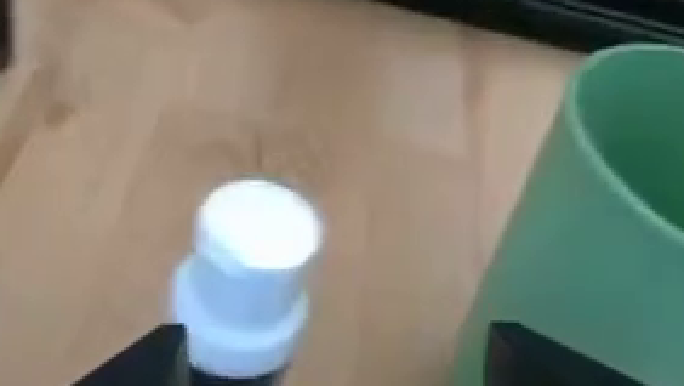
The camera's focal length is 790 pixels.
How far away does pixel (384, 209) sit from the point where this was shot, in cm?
~32.8 centimetres.
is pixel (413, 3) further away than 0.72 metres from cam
No.
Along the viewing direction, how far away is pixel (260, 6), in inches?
~16.3 inches.
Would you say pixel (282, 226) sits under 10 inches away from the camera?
Yes.
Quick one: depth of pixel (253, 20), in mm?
~404 millimetres.
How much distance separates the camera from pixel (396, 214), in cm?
~32.8 centimetres.
